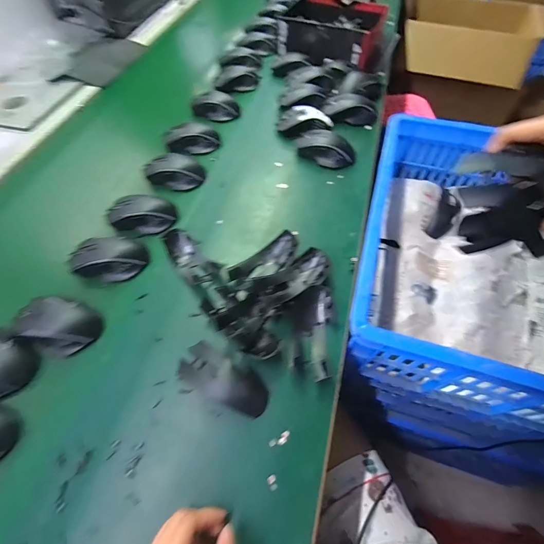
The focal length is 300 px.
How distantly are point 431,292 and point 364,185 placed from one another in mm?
220

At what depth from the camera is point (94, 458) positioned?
12.93 inches

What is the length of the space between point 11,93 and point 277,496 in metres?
1.010

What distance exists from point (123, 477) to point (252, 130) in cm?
61.9

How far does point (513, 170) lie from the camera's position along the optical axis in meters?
0.261

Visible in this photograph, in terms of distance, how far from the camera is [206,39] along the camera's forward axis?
1.090 m

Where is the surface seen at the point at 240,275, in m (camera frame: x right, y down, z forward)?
(-0.045, 0.006, 0.428)

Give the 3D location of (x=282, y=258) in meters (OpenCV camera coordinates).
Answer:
(0.015, -0.020, 0.441)

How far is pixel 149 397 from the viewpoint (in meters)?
0.361

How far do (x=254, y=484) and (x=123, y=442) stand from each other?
6.11 inches

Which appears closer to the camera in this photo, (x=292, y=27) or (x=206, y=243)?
(x=206, y=243)

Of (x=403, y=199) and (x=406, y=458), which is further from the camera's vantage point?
(x=406, y=458)

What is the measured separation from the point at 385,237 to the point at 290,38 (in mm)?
588

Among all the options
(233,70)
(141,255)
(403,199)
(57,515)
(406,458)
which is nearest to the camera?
(57,515)

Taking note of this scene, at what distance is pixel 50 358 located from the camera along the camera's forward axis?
1.312ft

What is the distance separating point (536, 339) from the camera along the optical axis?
48.5 cm

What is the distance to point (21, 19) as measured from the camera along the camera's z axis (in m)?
0.791

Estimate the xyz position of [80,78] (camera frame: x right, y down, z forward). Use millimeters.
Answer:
(-477, -483, 747)

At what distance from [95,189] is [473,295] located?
0.890m

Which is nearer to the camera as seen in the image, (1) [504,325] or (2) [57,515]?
(2) [57,515]

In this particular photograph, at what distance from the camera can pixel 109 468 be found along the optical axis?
322 mm

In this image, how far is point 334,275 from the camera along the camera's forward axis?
0.465 metres

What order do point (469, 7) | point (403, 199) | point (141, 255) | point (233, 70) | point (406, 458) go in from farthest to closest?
point (469, 7) > point (406, 458) > point (233, 70) > point (403, 199) > point (141, 255)
